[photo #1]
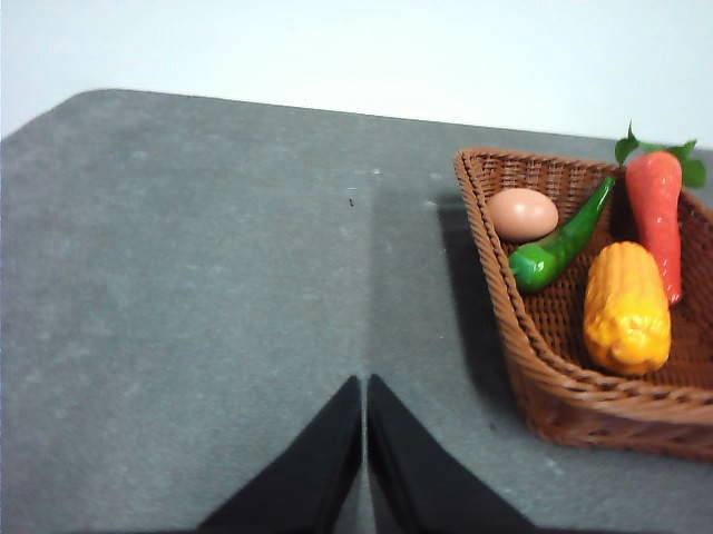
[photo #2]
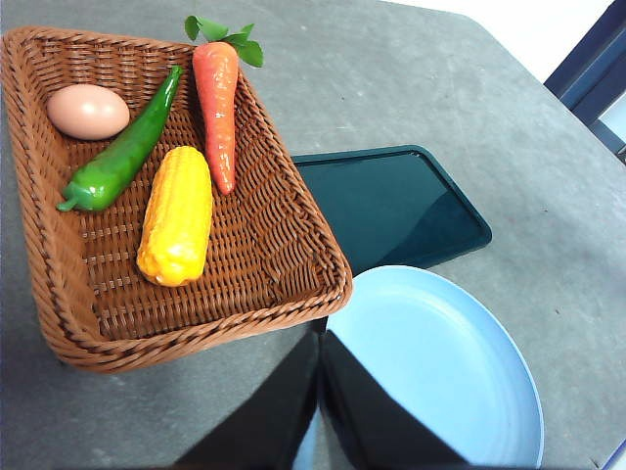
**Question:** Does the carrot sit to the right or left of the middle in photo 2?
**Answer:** left

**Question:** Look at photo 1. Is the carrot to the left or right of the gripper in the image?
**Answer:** right

